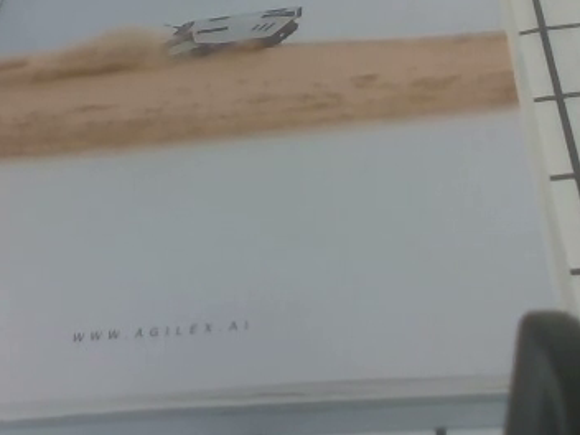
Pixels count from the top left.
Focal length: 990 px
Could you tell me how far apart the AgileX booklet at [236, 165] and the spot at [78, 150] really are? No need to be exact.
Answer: 65 mm
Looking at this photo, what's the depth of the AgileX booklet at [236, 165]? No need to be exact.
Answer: 348 mm
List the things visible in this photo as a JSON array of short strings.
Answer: ["printed booklet or box with a desert picture", "white surface with dark grid lines", "dark gripper part"]
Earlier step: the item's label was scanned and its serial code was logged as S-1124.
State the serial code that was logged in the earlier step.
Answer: The logged serial code was S-1124.
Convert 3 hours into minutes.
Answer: 3 hours is 180 minutes.
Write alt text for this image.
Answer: Close-up of a pale printed item showing a vehicle racing across sand, with a dark rounded shape at the lower right corner.
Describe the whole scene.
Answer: A pale printed item, which looks like a booklet or box, fills most of the view, with a picture of a vehicle kicking up dust on sand and a web address printed below it. A white surface with dark grid lines shows along the right side. A dark, blurry part, probably of the gripper, pokes in at the lower right corner.
